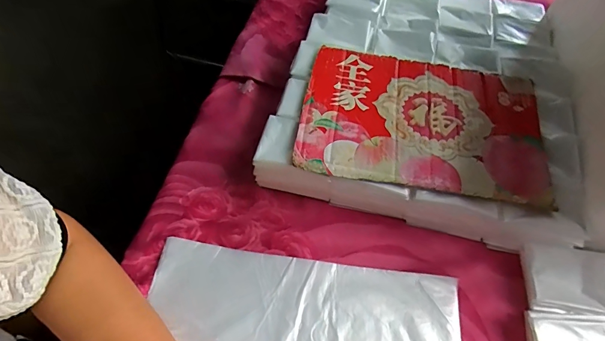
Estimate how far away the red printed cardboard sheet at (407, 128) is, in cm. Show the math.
Edge pixels: (300, 108), (543, 148)
True span ≈ 29.2 cm
Apparent span = √((543 - 300)² + (148 - 108)²) = 246 px
Focal length ≈ 360 px
Depth = focal length · true span / apparent span = 360 · 29.2 / 246 = 42.7 cm
